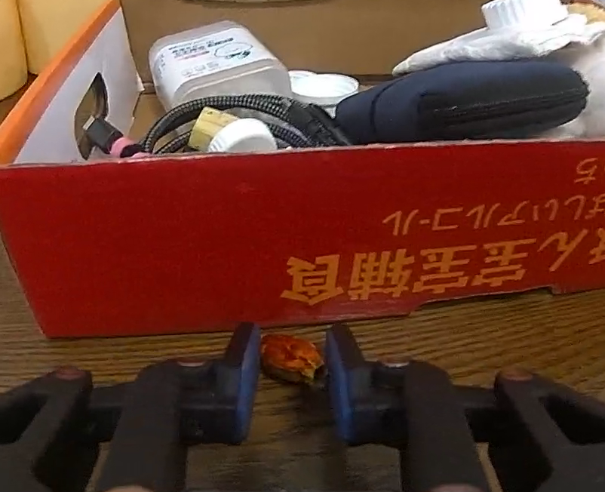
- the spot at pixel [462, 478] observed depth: 6.7 centimeters
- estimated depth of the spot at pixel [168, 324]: 18.4 centimeters
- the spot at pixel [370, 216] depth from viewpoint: 16.3 centimeters
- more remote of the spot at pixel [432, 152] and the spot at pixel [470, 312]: The spot at pixel [470, 312]
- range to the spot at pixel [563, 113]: 18.8 centimeters
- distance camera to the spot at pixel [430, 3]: 34.3 centimeters
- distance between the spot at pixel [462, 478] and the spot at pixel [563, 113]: 16.2 centimeters
